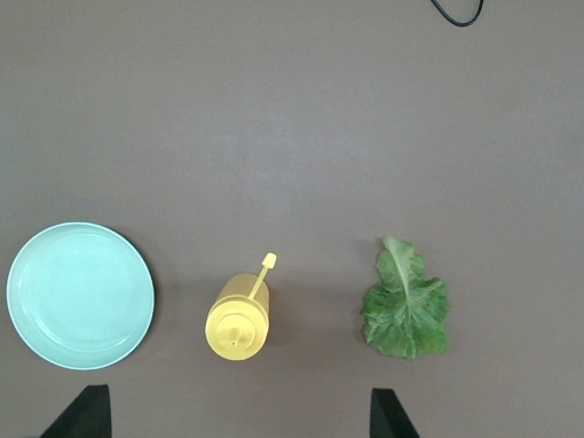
Does nudging the lettuce leaf seen at [404, 307] toward the left edge of the picture mean closing in on the yellow squeeze bottle seen at [237, 327] sideways?
A) yes
B) no
A

Shifting the lettuce leaf seen at [404, 307] which way, right or left in the camera view, would widen the horizontal gap between it and the yellow squeeze bottle seen at [237, 327]?
A) left
B) right
B

